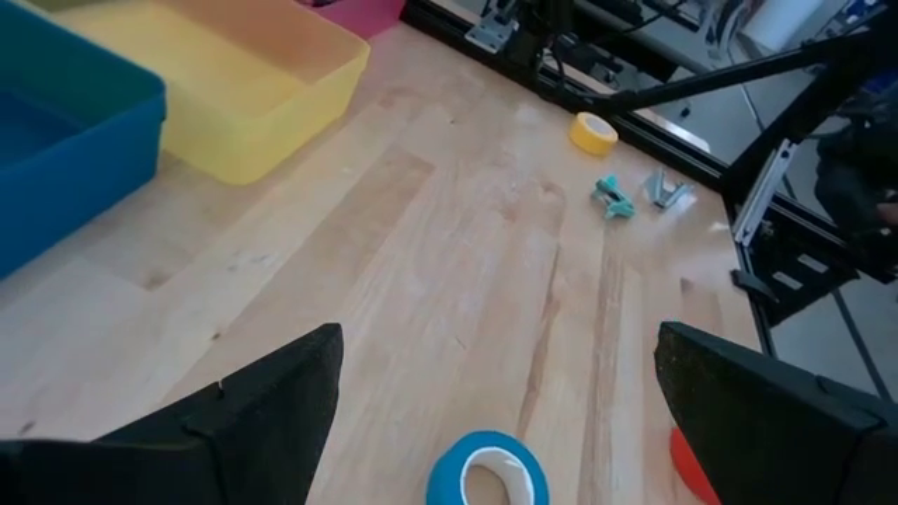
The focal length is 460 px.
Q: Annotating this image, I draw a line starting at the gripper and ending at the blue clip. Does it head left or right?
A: Right.
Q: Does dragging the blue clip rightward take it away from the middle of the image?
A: Yes.
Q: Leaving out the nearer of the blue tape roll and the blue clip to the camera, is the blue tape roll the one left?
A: No.
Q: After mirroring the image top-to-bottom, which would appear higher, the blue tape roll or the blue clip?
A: The blue tape roll.
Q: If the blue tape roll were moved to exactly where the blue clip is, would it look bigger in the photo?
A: No.
